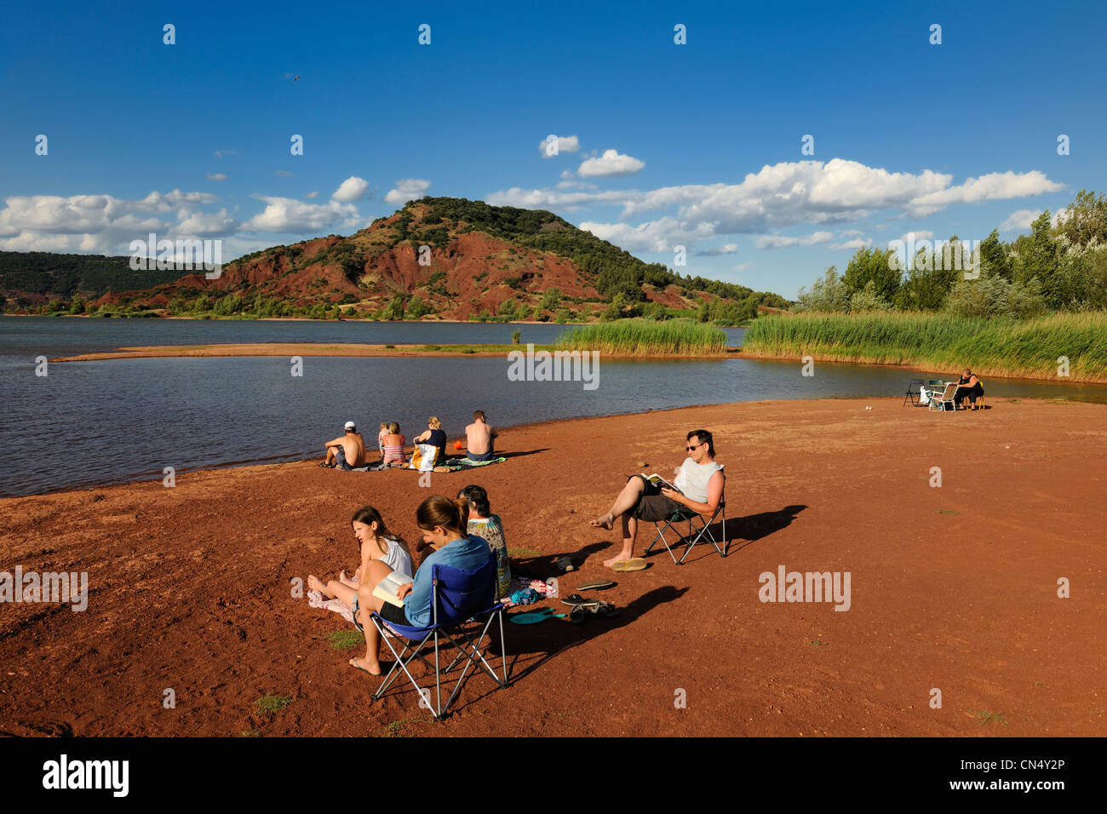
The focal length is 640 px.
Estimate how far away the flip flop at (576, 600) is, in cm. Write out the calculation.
Edges: (561, 601), (596, 599)
True span ≈ 34.7 cm
Apparent span = √((596 - 561)² + (601 - 599)²) = 35 px
Depth = focal length × true span / apparent span = 640 × 34.7 / 35 = 634.5 cm
